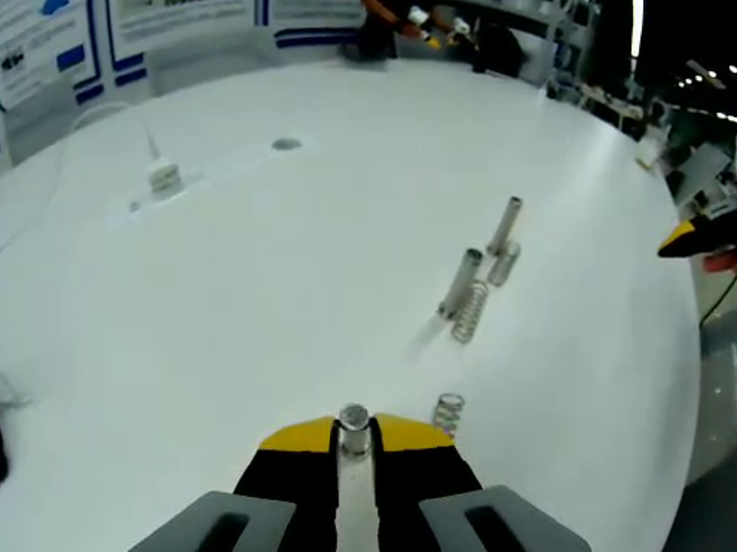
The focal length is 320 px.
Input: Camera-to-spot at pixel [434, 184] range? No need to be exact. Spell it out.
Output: Thirty-five centimetres.
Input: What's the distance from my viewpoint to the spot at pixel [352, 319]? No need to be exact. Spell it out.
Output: Twenty-one centimetres.
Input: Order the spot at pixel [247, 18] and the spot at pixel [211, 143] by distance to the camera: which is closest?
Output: The spot at pixel [211, 143].
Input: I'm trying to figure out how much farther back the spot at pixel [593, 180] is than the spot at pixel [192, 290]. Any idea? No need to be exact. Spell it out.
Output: Twenty-five centimetres.
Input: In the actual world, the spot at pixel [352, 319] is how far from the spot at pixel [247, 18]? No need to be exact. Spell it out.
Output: Two hundred seventeen centimetres.
